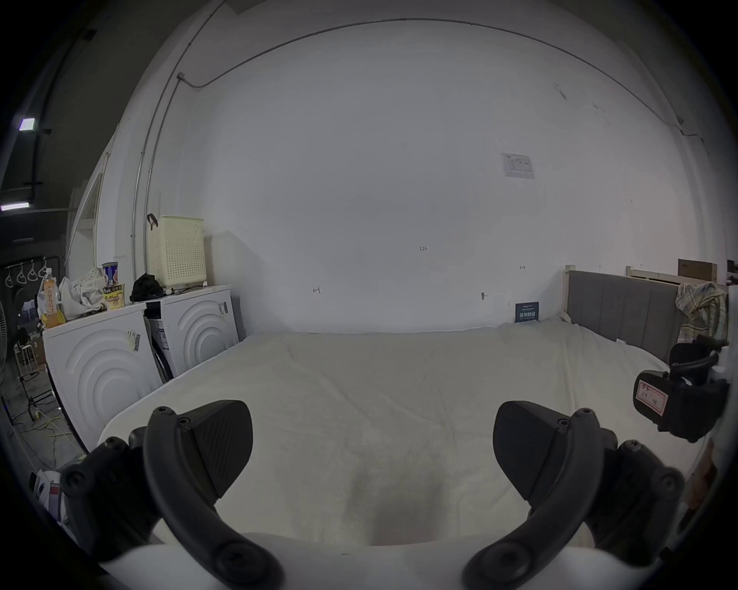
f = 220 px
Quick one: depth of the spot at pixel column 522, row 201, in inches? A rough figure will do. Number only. 41
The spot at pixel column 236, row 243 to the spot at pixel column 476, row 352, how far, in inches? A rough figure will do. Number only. 64
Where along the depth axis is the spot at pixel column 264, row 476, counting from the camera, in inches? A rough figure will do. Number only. 12
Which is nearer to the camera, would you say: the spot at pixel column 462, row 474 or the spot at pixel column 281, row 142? spot at pixel column 462, row 474
